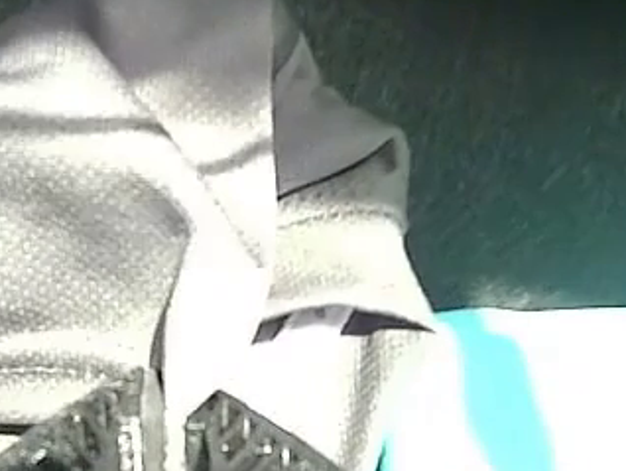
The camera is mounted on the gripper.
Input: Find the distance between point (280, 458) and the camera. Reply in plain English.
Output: 11 cm, roughly.
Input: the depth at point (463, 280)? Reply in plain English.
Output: Point (463, 280) sits about 18 cm away.
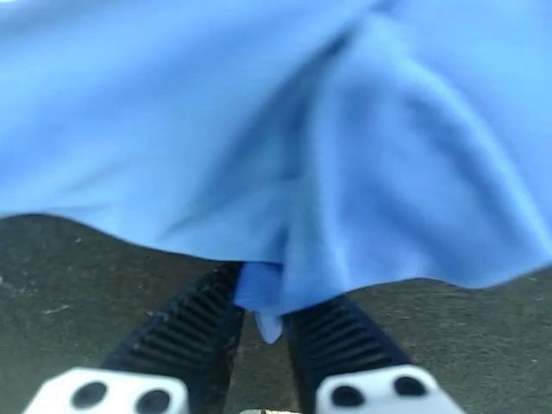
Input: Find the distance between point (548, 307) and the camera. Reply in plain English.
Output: 15 cm, roughly.
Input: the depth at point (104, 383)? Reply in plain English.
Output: Point (104, 383) sits about 7 cm away.
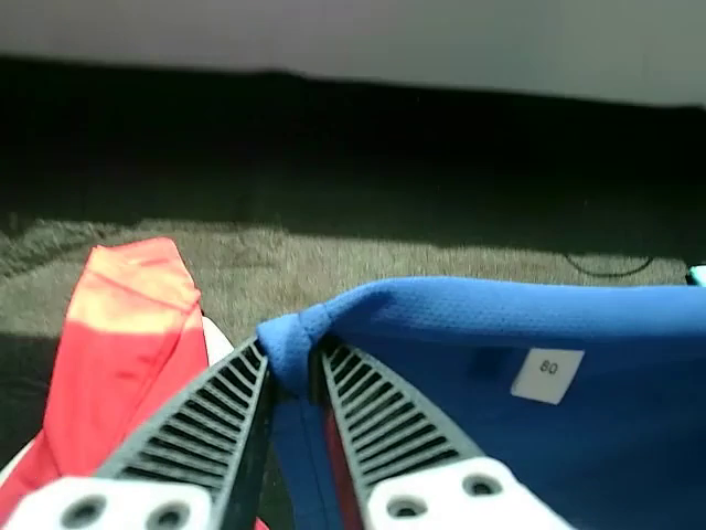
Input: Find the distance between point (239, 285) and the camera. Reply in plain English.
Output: 42 cm, roughly.
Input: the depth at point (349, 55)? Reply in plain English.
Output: Point (349, 55) sits about 44 cm away.
